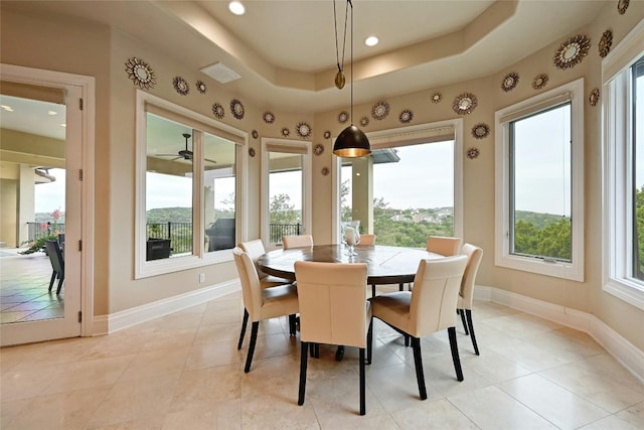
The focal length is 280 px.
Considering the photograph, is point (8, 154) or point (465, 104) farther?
point (465, 104)

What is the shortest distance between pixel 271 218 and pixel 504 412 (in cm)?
374

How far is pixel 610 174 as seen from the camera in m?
2.29

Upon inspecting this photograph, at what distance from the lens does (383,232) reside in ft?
14.6

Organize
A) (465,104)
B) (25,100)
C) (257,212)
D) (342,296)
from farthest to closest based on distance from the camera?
(257,212) → (465,104) → (25,100) → (342,296)

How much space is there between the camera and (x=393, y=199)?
4.37 metres

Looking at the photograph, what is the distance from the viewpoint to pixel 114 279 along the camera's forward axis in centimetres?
266

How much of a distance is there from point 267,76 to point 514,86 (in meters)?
3.01

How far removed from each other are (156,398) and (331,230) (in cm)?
323

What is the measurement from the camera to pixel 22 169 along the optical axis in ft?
8.09

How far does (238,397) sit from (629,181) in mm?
3298

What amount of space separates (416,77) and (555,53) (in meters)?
1.39

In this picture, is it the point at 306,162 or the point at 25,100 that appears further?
the point at 306,162

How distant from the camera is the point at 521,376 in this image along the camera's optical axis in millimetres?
1904

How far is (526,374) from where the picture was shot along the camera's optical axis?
6.32ft

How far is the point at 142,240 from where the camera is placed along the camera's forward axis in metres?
2.89

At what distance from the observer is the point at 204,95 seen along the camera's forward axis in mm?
3551

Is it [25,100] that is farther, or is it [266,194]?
[266,194]

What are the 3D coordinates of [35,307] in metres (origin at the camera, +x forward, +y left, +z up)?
(2.51, 2.60, -0.84)

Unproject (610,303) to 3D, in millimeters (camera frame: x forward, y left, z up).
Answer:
(2268, -2358, -724)

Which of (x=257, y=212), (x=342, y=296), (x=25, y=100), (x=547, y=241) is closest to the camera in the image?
(x=342, y=296)

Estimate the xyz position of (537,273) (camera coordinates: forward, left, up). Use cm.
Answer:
(303, -236, -64)

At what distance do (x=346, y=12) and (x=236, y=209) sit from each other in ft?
9.30
